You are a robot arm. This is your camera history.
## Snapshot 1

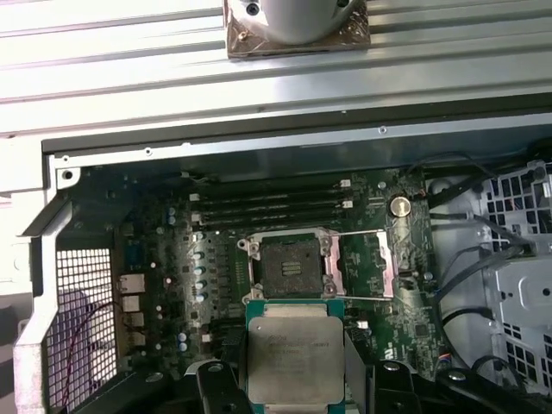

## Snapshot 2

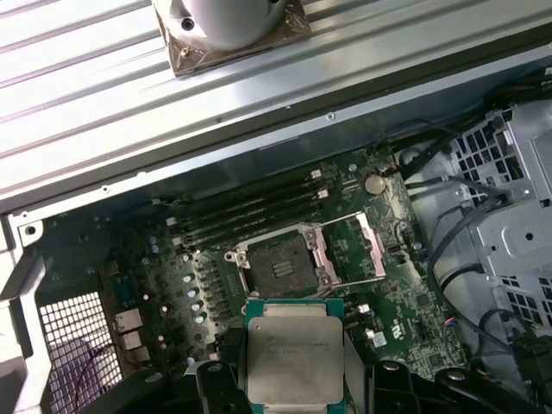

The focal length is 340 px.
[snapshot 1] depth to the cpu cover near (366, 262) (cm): 34
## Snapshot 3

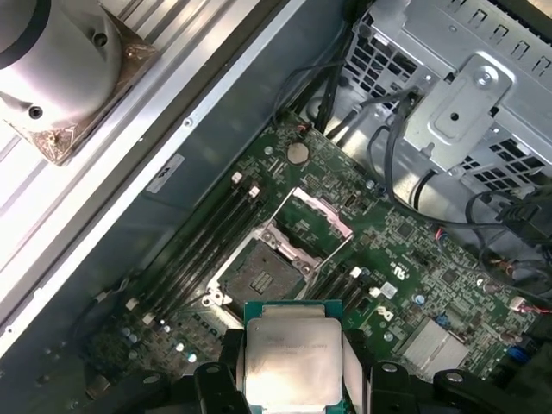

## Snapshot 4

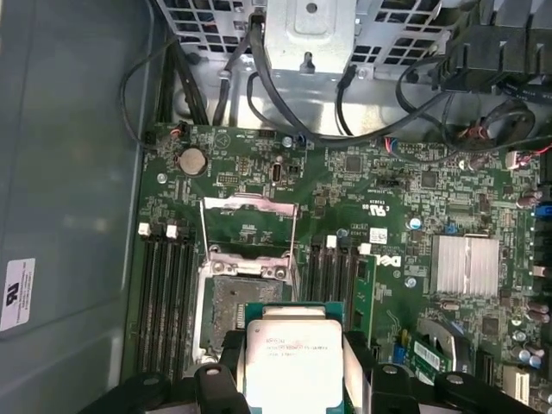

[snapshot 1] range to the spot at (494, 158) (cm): 34
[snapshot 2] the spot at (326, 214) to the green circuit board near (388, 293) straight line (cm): 10
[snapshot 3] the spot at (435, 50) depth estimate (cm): 25
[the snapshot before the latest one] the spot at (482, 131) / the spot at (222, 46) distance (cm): 19
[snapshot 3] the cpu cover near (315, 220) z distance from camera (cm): 32
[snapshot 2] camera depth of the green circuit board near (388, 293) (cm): 34
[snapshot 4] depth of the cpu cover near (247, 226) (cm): 26
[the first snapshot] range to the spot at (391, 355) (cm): 33
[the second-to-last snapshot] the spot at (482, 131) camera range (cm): 24
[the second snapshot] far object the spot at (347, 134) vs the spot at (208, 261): spot at (208, 261)
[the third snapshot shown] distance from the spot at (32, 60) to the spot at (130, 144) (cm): 11
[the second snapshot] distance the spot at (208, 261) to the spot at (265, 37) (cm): 25
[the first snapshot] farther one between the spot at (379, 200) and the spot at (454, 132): spot at (379, 200)
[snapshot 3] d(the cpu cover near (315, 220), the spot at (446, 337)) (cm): 16
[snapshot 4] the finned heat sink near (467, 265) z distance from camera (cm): 25
